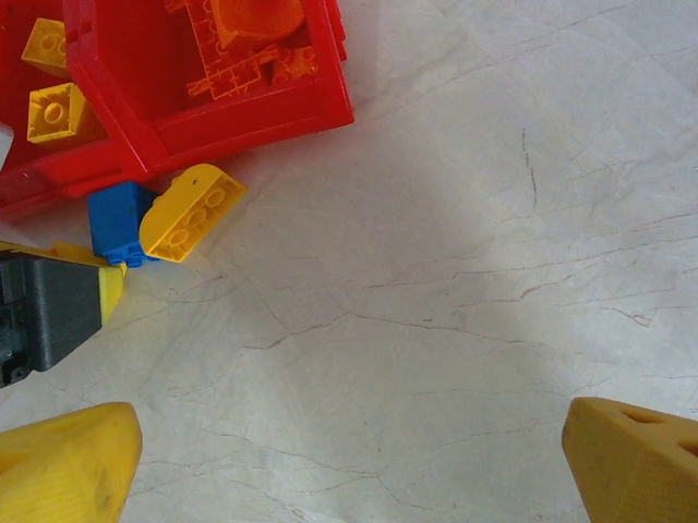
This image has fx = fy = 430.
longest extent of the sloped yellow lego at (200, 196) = 6.3 cm
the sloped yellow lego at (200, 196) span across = 3.3 cm
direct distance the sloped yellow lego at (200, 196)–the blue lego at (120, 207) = 5.2 cm
